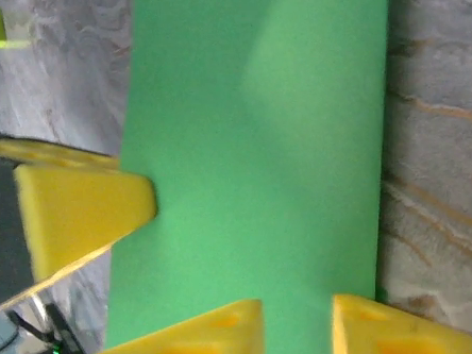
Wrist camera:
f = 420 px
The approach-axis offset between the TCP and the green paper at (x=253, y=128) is 3.3 cm.
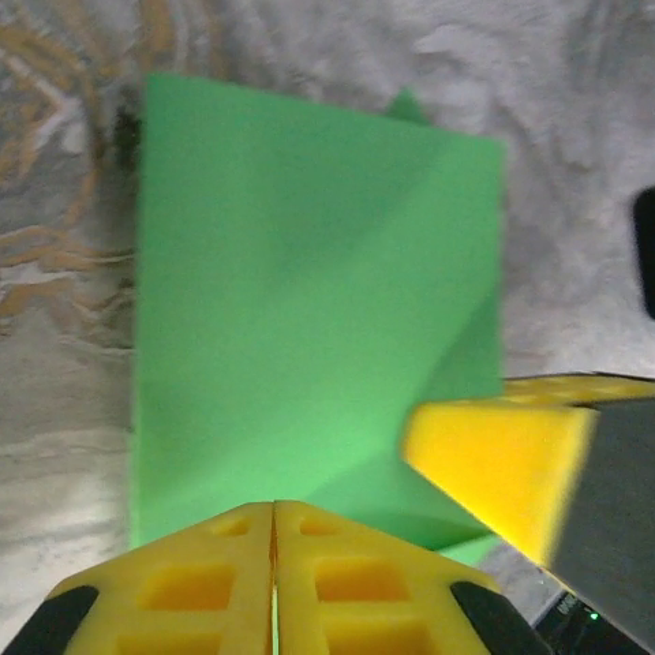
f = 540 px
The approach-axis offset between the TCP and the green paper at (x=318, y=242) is 3.8 cm.
